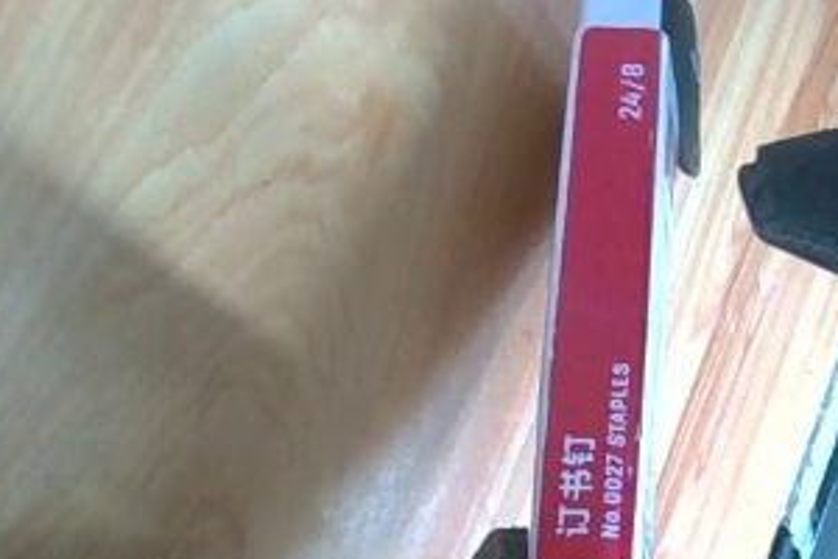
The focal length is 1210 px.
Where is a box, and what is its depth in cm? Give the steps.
Position in the image: (632, 104)
Edge pixels: (554, 263), (665, 274)
Size in pixels = √((665 − 554)² + (274 − 263)²) = 112 px
True size ≈ 1.2 cm
Distance from the camera = focal length × true size ÷ size in pixels = 1210 × 1.2 ÷ 112 = 13.0 cm
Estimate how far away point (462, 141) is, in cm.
15.3
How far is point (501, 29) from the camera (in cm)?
15.5
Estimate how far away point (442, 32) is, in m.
0.145
